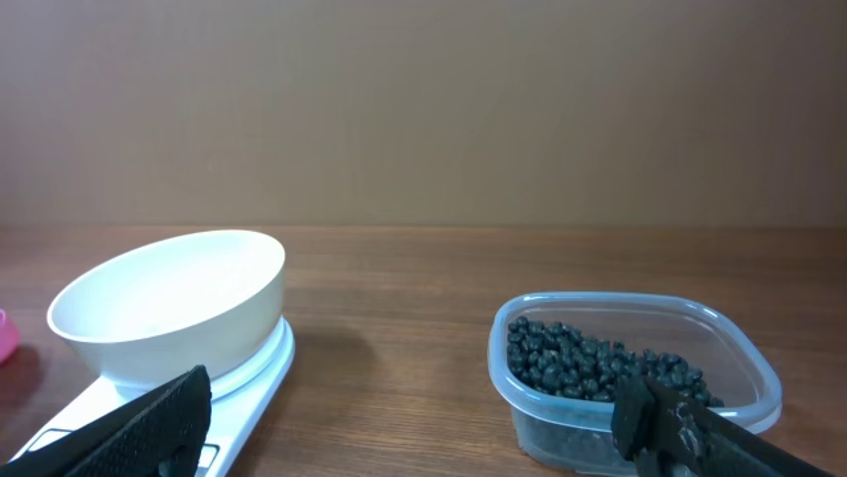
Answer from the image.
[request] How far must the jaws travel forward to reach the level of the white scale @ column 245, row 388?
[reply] 17.5 cm
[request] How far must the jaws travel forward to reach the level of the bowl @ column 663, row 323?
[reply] 18.6 cm
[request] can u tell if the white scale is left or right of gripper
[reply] Left
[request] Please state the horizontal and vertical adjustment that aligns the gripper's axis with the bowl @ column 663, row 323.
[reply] 17.7 cm right, 11.5 cm down
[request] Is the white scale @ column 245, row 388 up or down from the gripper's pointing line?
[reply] Down
